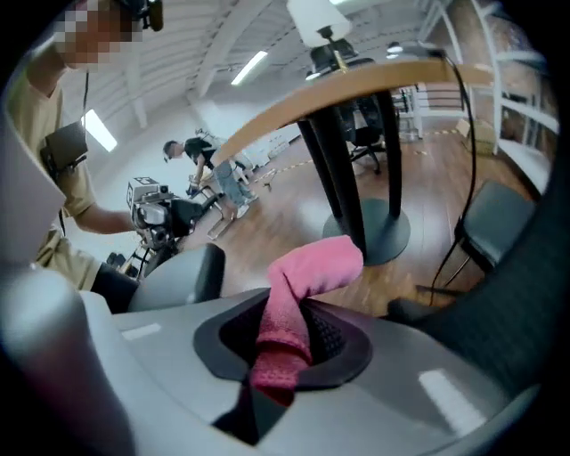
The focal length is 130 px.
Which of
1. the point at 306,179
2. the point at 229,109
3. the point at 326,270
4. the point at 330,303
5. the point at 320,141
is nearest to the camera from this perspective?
the point at 326,270

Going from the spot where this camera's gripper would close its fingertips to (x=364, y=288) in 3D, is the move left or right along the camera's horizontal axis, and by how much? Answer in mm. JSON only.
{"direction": "right", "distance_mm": 391}

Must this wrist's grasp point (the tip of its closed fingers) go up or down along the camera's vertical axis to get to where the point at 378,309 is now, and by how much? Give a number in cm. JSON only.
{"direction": "down", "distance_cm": 32.2}

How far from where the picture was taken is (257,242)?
1.262m

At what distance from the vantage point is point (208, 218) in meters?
2.821

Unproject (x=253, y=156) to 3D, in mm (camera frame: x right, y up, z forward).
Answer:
(-978, 2085, 3836)

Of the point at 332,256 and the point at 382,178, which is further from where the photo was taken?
the point at 382,178

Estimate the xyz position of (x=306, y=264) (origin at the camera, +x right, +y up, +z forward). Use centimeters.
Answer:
(1.6, -3.0, 9.5)

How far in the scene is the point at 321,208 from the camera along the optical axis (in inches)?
45.14

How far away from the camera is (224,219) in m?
2.176

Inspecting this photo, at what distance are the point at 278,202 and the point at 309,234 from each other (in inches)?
30.62

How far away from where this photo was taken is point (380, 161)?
119.6 cm

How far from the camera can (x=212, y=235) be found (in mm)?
1979

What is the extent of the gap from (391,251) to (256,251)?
3.296ft

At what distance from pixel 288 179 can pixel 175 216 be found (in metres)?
1.936

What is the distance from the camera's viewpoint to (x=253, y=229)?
4.871 ft

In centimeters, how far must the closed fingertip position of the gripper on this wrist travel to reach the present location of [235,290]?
104.9

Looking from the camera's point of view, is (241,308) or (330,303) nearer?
(241,308)

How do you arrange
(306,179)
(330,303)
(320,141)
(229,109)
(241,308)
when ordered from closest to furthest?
(241,308), (320,141), (330,303), (306,179), (229,109)

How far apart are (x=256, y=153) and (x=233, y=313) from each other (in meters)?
4.497

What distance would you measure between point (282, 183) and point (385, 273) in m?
1.835

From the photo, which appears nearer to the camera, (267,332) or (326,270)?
(267,332)

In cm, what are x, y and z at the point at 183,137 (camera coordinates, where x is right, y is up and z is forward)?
(-257.0, 219.4, 258.4)

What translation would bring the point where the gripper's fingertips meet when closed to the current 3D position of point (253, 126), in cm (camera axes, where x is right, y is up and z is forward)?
(-3.2, 17.2, 3.4)

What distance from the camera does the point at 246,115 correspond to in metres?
3.384

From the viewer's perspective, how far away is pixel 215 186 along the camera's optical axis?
10.976 feet

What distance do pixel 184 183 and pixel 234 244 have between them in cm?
276.8
